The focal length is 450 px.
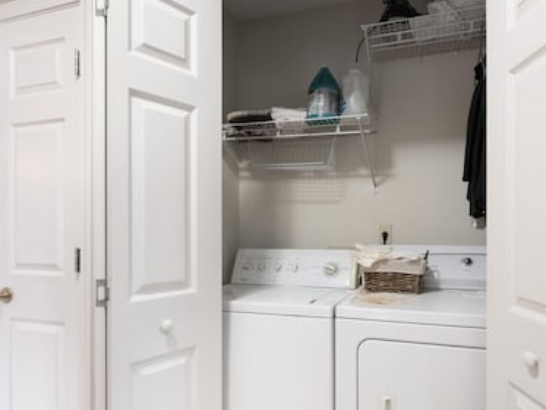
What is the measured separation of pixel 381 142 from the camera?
90.7 inches

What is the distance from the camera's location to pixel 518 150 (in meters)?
1.09

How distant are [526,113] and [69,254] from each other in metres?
1.67

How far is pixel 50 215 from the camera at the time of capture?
1886mm

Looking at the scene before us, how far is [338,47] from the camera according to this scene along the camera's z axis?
2424 millimetres

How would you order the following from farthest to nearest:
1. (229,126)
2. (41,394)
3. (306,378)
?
(229,126) → (41,394) → (306,378)

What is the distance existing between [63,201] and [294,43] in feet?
4.81

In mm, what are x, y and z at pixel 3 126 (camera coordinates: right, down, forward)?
(-1122, -323, 2008)

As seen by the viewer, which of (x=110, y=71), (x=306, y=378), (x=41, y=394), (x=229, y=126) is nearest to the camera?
(x=110, y=71)

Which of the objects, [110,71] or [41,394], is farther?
[41,394]

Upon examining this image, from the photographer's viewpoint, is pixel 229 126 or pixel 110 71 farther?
pixel 229 126

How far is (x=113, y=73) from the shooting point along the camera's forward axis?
1.30 meters

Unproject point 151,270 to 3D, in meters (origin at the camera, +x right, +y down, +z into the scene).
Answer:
(-0.37, 0.20, 1.39)

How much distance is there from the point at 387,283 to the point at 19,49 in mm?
1822

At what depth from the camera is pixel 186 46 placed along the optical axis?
1550mm

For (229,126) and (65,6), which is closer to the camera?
(65,6)

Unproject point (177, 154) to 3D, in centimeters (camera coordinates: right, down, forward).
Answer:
(-30, -16, 150)

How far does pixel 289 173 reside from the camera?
251 centimetres

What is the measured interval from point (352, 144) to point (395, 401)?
134 centimetres

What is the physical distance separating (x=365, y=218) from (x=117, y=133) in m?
1.39

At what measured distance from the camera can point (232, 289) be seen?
2142 millimetres

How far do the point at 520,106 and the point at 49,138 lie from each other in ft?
5.63

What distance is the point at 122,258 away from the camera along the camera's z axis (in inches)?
51.3
